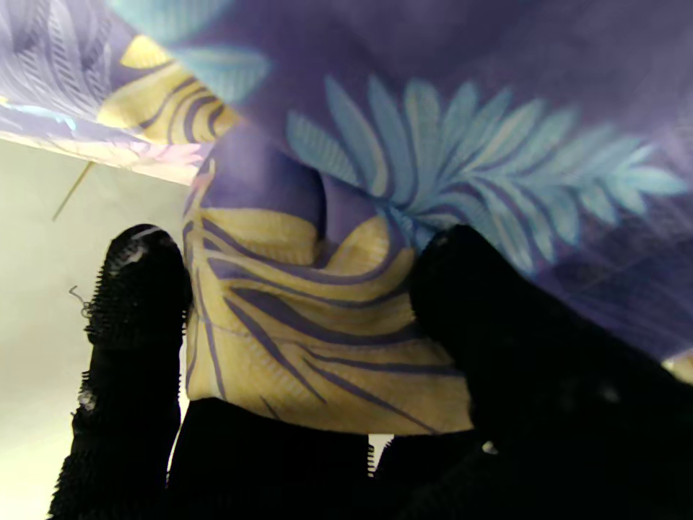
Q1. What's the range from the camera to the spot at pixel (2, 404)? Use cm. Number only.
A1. 36.5

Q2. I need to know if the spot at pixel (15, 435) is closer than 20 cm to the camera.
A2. no

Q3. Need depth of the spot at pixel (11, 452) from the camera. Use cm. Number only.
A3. 37.1

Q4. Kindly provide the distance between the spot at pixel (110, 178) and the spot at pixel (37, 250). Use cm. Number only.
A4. 11.4

